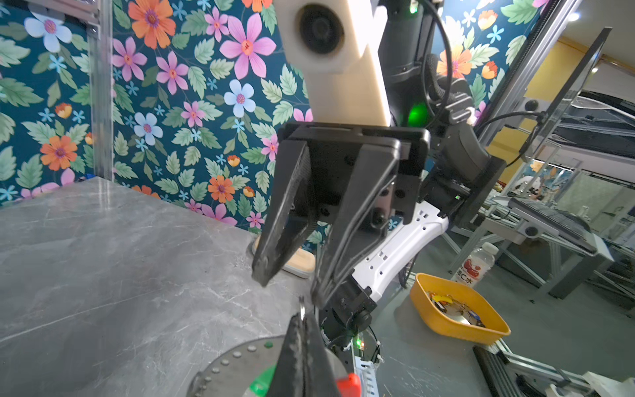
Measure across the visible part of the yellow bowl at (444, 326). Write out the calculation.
Physical span ≈ 26.1 cm
Edge pixels: (411, 298), (506, 323)
Span in the image = √((506 - 411)² + (323 - 298)²) = 98 px
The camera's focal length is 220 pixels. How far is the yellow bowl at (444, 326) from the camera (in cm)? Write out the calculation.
Distance from the camera = focal length × physical span / span in the image = 220 × 26.1 / 98 = 58.6 cm
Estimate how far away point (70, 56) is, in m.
0.54
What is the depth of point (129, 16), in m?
0.56
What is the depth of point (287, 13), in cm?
9.7
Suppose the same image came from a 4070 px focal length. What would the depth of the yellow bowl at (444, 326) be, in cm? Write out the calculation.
Distance from the camera = focal length × physical span / span in the image = 4070 × 26.1 / 98 = 1083.9 cm
